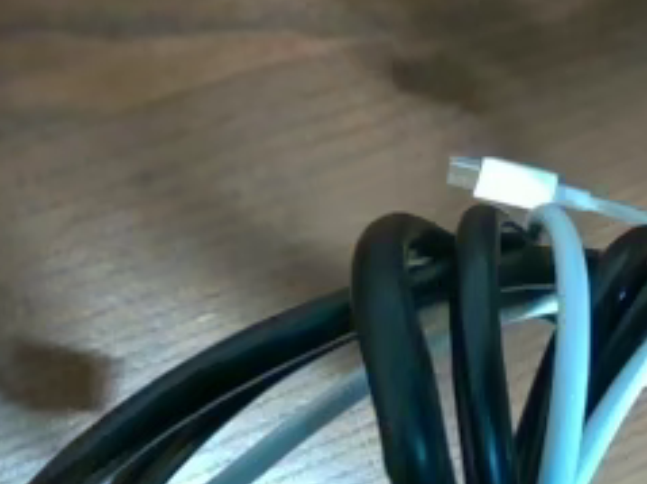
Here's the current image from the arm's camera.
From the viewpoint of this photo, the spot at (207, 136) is 0.218 m away.
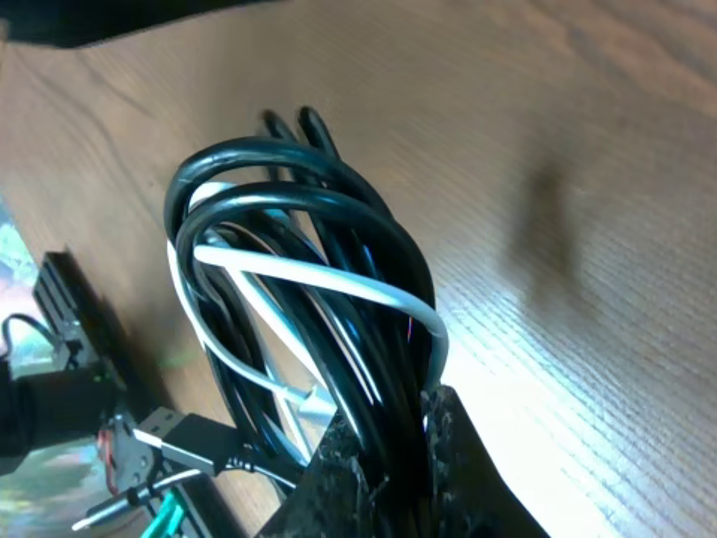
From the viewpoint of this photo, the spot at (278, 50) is 0.358 m away.
